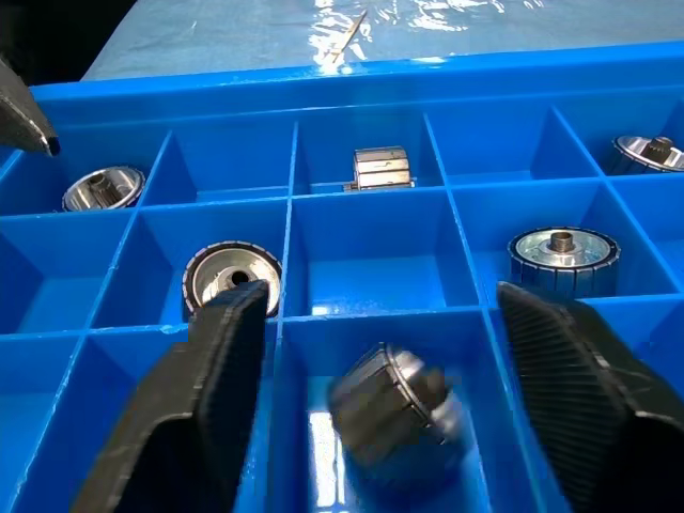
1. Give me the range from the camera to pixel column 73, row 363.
Looks like 0.111 meters.
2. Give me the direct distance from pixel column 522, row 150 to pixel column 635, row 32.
They're about 0.239 meters apart.
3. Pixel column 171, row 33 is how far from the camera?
Approximately 0.360 meters.
